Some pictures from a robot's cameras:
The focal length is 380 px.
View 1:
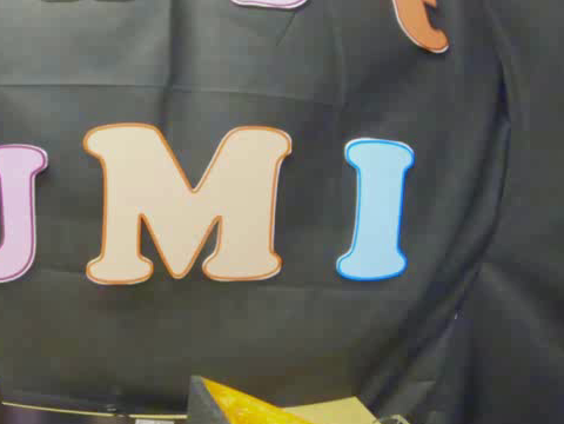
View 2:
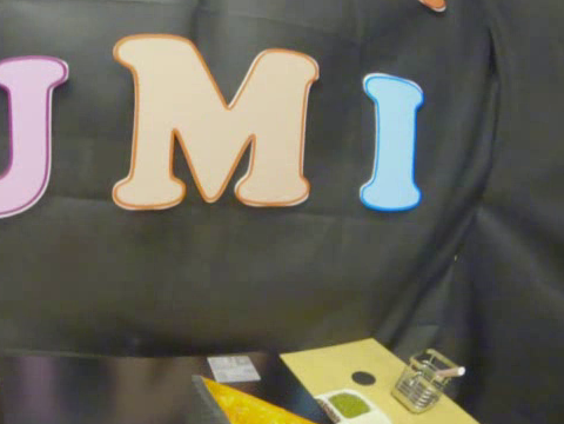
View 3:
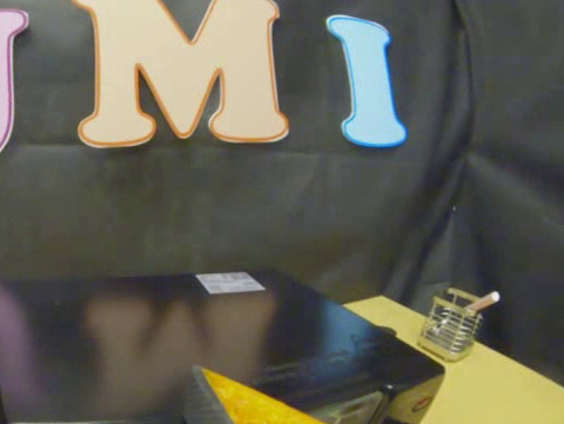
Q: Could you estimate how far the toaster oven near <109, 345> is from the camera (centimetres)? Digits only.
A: 18.2
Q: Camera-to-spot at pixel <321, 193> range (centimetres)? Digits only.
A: 72.6
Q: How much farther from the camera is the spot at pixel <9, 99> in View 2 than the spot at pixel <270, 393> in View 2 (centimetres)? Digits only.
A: 11.8
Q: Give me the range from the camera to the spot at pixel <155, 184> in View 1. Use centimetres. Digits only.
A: 63.1
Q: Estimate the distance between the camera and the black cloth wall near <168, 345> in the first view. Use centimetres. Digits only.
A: 67.7
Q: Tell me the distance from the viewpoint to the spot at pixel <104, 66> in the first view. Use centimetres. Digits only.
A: 58.6
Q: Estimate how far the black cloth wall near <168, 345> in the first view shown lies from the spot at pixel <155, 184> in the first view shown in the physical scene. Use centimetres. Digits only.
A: 35.3
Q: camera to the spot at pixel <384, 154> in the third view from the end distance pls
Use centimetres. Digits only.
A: 77.6
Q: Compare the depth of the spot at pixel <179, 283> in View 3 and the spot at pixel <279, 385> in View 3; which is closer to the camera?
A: spot at pixel <279, 385> in View 3
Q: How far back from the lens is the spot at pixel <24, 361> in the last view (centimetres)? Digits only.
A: 14.5
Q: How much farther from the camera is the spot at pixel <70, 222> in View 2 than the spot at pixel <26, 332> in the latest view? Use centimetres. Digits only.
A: 38.0
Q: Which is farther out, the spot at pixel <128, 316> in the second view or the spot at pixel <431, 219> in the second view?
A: spot at pixel <431, 219> in the second view
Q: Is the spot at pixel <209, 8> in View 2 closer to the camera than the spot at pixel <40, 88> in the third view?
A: no
